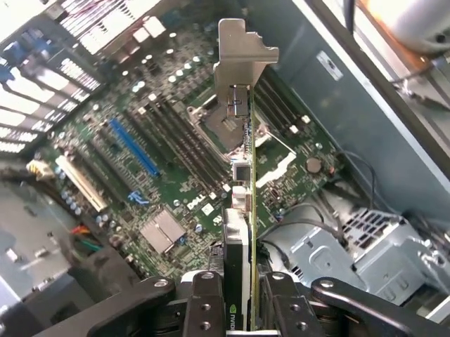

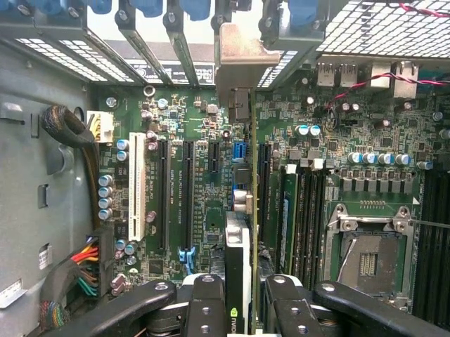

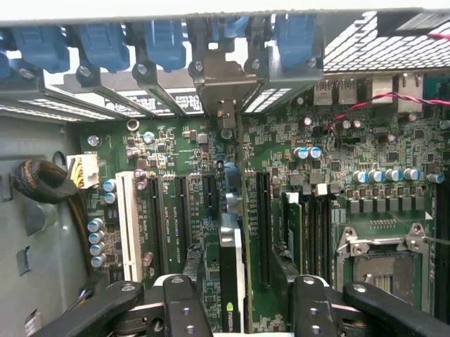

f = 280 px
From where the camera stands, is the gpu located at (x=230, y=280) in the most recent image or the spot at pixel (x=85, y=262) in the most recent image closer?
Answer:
gpu located at (x=230, y=280) in the most recent image
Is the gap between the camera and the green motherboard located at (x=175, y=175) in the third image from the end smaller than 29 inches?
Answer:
yes
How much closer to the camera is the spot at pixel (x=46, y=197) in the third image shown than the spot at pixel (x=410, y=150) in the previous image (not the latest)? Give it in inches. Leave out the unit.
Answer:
3.2
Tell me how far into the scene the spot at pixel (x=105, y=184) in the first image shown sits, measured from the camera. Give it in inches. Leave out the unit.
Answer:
14.2
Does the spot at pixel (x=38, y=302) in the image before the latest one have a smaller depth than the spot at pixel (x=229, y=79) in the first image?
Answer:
no
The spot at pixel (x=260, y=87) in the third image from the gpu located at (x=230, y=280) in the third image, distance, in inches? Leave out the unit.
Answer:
3.8
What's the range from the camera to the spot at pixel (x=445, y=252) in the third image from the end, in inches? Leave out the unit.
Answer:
10.6
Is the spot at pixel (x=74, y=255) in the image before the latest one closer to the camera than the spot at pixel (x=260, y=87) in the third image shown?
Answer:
no
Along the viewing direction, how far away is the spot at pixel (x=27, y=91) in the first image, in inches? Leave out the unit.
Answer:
10.8
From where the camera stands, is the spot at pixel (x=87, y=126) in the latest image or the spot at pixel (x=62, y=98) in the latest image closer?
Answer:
spot at pixel (x=62, y=98) in the latest image
